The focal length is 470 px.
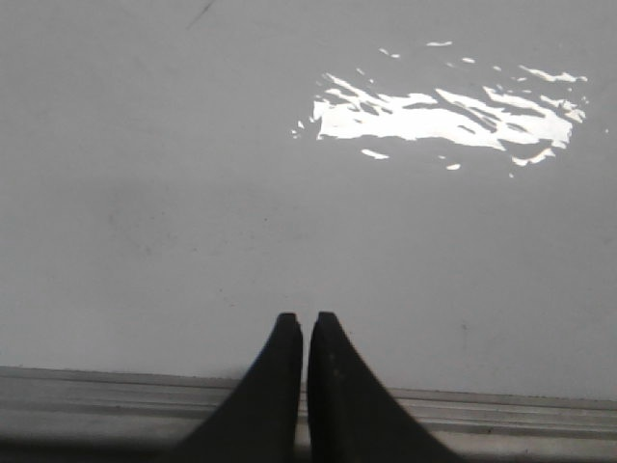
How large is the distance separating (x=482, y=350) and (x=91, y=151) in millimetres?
146

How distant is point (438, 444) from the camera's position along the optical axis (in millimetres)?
66

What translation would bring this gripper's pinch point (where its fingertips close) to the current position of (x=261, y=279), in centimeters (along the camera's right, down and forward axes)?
(-1.5, -1.1, 4.0)

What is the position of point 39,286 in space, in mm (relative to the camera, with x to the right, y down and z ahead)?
(-86, 24, 152)

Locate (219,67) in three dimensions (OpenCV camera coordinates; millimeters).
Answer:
(-32, -52, 171)

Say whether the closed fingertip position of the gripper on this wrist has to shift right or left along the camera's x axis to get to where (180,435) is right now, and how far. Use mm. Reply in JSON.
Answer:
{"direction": "left", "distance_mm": 37}

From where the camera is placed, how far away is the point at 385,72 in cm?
17.4

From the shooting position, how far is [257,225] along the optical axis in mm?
160

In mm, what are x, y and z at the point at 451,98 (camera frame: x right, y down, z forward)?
(52, -41, 174)

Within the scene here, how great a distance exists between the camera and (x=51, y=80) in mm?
167

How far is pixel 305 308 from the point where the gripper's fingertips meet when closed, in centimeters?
3.9

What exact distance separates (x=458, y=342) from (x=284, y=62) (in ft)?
0.374

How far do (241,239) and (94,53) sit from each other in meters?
0.085

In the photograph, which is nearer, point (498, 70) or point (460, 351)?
point (460, 351)

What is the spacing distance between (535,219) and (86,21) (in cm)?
17.3

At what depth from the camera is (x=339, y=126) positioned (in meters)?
0.170

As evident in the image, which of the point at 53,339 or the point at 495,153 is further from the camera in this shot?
the point at 495,153

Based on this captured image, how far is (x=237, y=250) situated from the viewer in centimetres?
15.8

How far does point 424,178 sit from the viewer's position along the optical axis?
167 mm

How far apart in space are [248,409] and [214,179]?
101 mm

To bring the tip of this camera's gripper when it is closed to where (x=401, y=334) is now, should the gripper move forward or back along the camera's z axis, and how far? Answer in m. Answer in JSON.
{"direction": "forward", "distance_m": 0.039}

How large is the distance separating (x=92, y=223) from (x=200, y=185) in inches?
1.45

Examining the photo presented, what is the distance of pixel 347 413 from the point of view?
73 millimetres

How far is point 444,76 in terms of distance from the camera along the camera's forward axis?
17.5cm

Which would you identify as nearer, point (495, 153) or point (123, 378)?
point (123, 378)
